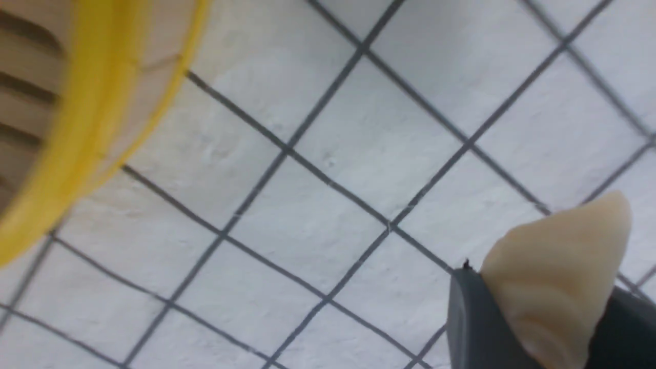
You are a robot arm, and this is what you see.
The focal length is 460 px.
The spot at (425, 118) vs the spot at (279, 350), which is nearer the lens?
the spot at (425, 118)
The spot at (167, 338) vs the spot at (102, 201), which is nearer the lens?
the spot at (102, 201)
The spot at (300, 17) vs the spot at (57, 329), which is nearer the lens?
the spot at (300, 17)
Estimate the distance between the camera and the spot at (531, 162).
6.6 in
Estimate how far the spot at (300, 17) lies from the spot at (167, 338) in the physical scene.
5.4 in
